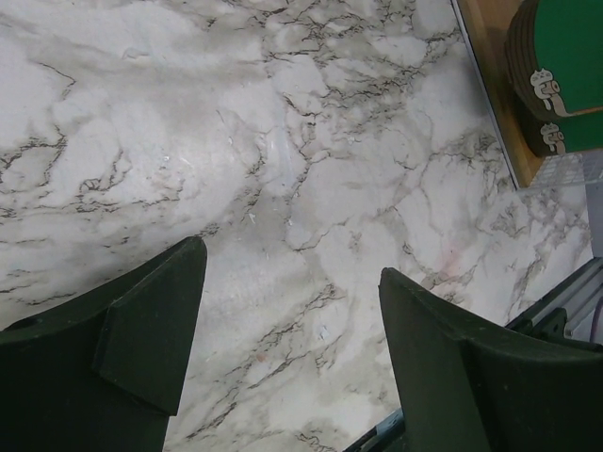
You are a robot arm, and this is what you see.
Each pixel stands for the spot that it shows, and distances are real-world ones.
<question>Straight-line distance, the spot at (446, 153) to the spot at (545, 217)?</question>
<answer>~24.1 cm</answer>
<question>Which one is less deep in the scene, the spot at (545, 217) or the spot at (497, 36)?</question>
<answer>The spot at (497, 36)</answer>
<question>The spot at (446, 153): how much farther than the spot at (115, 358)?</question>
<answer>~27.0 cm</answer>
<question>What distance is the spot at (553, 289) from the camera at?</question>
<answer>~50.5 cm</answer>
<question>Compute the depth of the spot at (399, 44) in camera coordinates.</question>
<answer>~31.1 cm</answer>
<question>Say the depth of the spot at (12, 274).</question>
<answer>~15.0 cm</answer>
